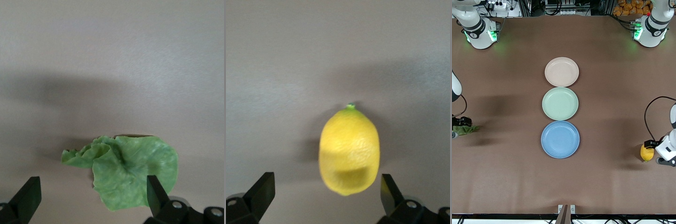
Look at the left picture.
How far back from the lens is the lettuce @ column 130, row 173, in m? 0.229 m
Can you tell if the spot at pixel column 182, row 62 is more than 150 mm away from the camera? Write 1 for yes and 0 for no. 1
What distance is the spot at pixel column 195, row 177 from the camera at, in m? 0.233 m
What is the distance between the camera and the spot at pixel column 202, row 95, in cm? 21.5 cm
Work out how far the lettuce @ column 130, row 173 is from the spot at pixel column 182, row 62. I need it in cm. 14.7 cm
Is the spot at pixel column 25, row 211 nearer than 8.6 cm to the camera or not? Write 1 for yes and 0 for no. 0
